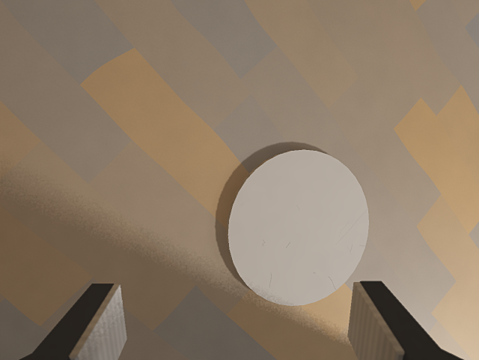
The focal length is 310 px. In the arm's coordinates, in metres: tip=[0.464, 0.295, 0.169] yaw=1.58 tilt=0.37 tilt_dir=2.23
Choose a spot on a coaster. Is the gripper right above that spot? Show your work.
Coaster: at (297, 227)
Spot straight below the gripper: (199, 251)
Gap right in the picture ≈ 0.058 m
Gap up in the picture ≈ 0.009 m
Picture right, in the arm's axes = (cos(yaw), sin(yaw)) = (cos(1.58), sin(1.58)) = (-0.009, 1.000)
Picture up, in the arm's axes = (-sin(yaw), cos(yaw)) = (-1.000, -0.009)
Move = gap right × picture right + gap up × picture up = 0.058 × (-0.009, 1.000) + 0.009 × (-1.000, -0.009) = (-0.010, 0.058) m
Target = tip + move = (0.464, 0.295) + (-0.010, 0.058) = (0.454, 0.353) m
Length of the move = √((-0.010)² + 0.058²) = 0.059 m
Lined up (within 0.02 m)? 0.059 ≥ 0.02, so no
